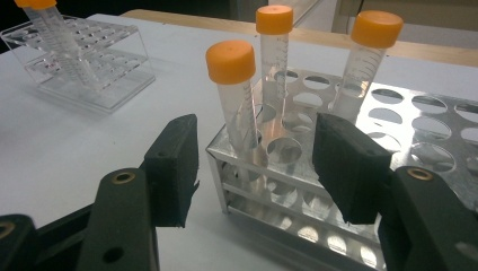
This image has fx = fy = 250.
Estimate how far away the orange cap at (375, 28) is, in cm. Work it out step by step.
True size: about 2.0 cm
Opposite edges: (355, 22), (396, 36)
Apparent size = sqrt((396 - 355)^2 + (36 - 22)^2) = 43 px
Depth = focal length * true size / apparent size = 250 * 2.0 / 43 = 11.6 cm
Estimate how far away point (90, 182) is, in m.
0.22
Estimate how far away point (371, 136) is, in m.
0.14
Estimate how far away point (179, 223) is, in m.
0.08
